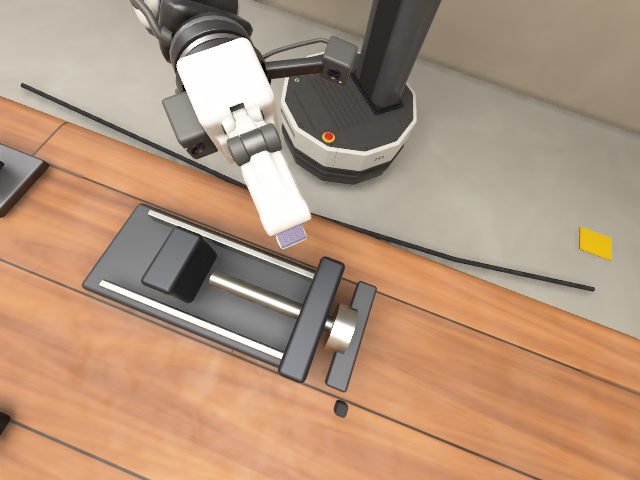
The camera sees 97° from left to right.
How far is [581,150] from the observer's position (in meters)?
1.507

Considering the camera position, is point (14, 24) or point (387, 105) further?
point (14, 24)

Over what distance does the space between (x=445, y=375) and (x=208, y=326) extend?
0.255m

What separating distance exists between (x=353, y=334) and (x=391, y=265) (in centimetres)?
11.8

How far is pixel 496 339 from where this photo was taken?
32.7 cm

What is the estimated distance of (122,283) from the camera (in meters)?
0.297

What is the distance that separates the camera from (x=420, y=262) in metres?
0.353

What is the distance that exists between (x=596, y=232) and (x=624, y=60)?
2.694 feet

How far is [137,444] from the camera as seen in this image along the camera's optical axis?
262mm

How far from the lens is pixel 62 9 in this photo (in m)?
1.519

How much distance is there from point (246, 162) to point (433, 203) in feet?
4.232

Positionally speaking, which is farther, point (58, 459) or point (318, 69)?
point (58, 459)

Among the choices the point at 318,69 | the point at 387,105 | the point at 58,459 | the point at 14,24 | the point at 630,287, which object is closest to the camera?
the point at 318,69

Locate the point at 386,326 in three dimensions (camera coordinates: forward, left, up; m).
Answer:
(0.321, -0.075, -0.098)

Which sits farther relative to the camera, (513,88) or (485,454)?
(513,88)

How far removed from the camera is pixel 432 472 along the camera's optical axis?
0.276 meters

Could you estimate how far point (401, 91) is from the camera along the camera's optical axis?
1079 millimetres

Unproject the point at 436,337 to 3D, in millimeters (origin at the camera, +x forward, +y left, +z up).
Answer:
(322, -133, -111)

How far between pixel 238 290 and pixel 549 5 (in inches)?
72.31

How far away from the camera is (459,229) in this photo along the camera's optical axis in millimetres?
1268

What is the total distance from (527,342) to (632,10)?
173.7 cm

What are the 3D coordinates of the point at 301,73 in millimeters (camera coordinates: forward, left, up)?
(228, 15, 134)

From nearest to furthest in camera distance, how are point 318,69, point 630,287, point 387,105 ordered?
1. point 318,69
2. point 387,105
3. point 630,287
